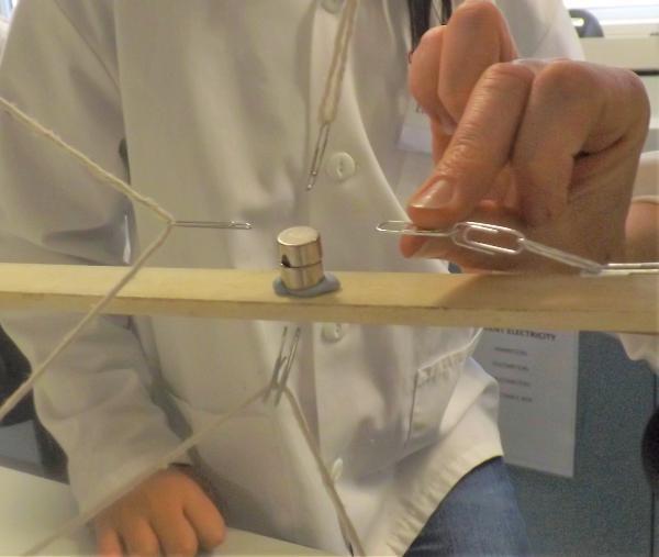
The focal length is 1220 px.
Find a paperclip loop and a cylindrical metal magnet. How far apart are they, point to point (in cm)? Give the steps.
Paperclip loop: at (213, 224), depth ≈ 52.3 cm
Cylindrical metal magnet: at (300, 257), depth ≈ 49.6 cm
Gap across the image ≈ 4.0 cm
Depth gap = 52.3 - 49.6 = 2.7 cm
Distance = √(gap across the image² + depth gap²) = √(4.0² + 2.7²) = 4.8 cm
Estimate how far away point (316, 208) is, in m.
0.681
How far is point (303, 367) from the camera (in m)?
0.703
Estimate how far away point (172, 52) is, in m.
0.642
